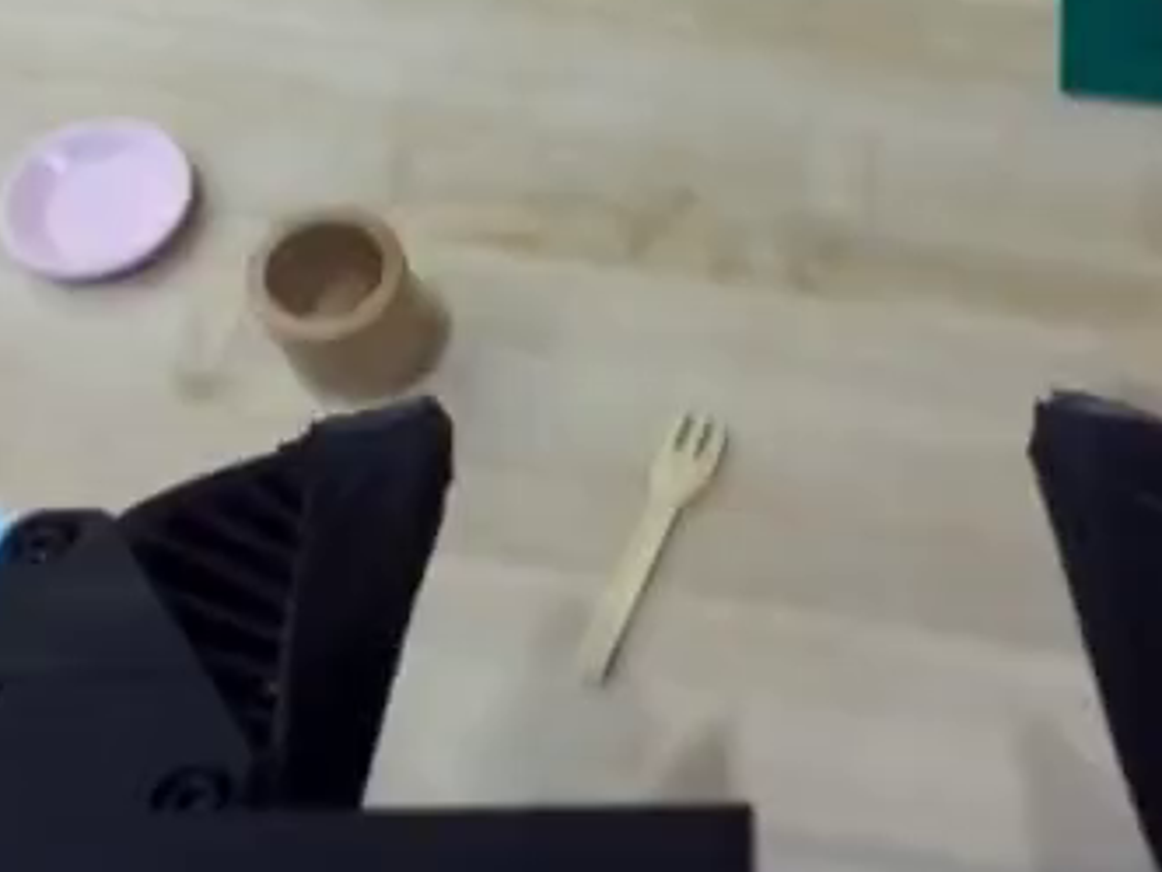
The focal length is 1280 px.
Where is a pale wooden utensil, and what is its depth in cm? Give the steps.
Position in the image: (684, 471)
Edges: (582, 671), (709, 417)
Size in the image = sqrt((709 - 582)^2 + (671 - 417)^2) = 284 px
True size: about 11.0 cm
Depth = focal length * true size / size in the image = 1280 * 11.0 / 284 = 49.6 cm
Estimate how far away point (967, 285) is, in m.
0.548
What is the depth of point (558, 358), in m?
0.526
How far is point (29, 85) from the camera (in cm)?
58.2
